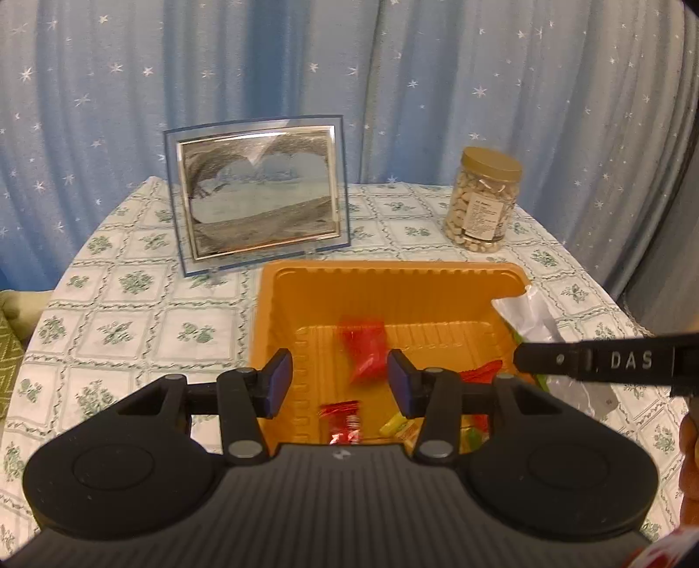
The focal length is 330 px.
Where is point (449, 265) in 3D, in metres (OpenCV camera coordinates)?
(0.107, -0.011, 0.312)

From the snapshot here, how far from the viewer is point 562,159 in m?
0.710

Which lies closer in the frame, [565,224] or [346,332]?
[346,332]

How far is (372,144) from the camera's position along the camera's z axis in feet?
1.976

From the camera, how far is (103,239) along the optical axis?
41.2 centimetres

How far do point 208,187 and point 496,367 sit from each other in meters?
0.351

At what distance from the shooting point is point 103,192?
0.555 metres

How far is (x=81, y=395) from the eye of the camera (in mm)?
226

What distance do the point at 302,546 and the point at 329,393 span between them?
243 mm

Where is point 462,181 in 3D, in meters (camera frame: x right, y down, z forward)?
(0.175, -0.137, 0.435)

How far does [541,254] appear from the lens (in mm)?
467

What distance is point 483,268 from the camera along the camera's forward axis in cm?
31.4

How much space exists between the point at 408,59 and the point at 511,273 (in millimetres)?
472

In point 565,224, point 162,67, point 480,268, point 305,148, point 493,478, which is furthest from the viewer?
point 565,224

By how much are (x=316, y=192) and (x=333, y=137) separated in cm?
7.3

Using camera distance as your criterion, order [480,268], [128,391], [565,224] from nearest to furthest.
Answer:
1. [128,391]
2. [480,268]
3. [565,224]

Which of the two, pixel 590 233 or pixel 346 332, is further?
pixel 590 233

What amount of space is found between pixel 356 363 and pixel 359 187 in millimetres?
414

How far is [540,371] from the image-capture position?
148mm

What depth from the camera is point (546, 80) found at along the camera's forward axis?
1.935 ft

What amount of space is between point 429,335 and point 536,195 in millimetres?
746

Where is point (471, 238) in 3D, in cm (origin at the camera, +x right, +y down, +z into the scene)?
(19.2, -5.6, 45.5)
